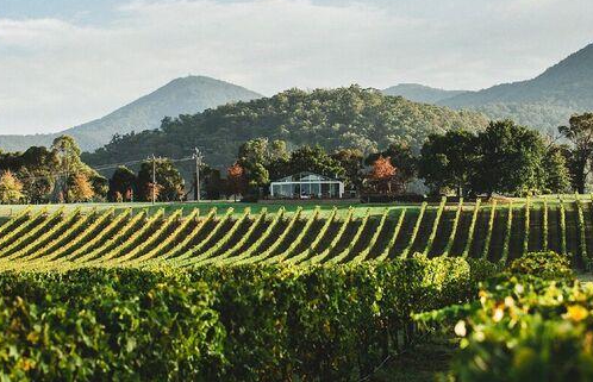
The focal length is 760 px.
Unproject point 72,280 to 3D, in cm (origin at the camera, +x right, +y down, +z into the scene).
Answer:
(-418, 167, 1435)

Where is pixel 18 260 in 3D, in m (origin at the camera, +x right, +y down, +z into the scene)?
(-20.62, 5.13, 57.27)

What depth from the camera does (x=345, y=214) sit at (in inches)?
2732

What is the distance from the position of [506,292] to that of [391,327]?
42.8 feet

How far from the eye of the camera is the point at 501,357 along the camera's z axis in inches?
123

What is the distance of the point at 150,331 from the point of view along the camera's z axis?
808 cm

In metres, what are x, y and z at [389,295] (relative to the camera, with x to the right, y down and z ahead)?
(2.14, 2.40, 17.27)

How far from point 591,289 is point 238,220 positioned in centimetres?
6334

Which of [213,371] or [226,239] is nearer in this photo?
[213,371]

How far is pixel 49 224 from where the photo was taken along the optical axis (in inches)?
2710

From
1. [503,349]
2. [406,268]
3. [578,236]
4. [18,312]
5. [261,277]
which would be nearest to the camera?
[503,349]

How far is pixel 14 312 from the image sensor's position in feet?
22.5

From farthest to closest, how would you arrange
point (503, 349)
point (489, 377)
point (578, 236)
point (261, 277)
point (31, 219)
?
point (31, 219) > point (578, 236) > point (261, 277) > point (503, 349) > point (489, 377)

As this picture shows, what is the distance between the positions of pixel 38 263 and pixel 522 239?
35.7m

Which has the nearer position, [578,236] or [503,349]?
[503,349]

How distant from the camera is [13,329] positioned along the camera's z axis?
6589mm

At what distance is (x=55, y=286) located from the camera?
11.4 m

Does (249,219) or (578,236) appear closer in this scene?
(578,236)

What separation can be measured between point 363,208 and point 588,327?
69.2m

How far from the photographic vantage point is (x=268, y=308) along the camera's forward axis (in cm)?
1030

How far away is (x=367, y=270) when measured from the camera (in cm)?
1598

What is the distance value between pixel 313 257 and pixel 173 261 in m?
10.00

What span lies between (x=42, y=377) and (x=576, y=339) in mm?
5096
